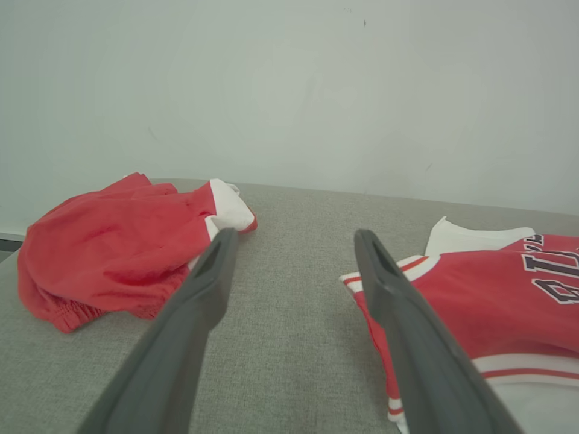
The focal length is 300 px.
Prompt: Camera-to-spot at pixel <517, 131> range?
Options: 107 cm | 57 cm
Response: 57 cm

Prompt: what is distance of the spot at pixel <216, 260> to the camera
Options: 4 cm | 9 cm | 19 cm
Response: 9 cm

Prompt: Estimate the depth separation of the spot at pixel <419, 224> relative to the spot at pixel <201, 193>.
Options: 6 cm | 4 cm
Response: 6 cm

Prompt: At what distance from the camera does the spot at pixel <292, 223> appear?
Options: 16 cm | 154 cm | 35 cm | 73 cm
Response: 35 cm

Prompt: How far would I have to move to get from the spot at pixel <292, 223> to the spot at pixel <504, 338> in a straight line?
Options: 10 cm | 22 cm | 49 cm | 5 cm
Response: 22 cm

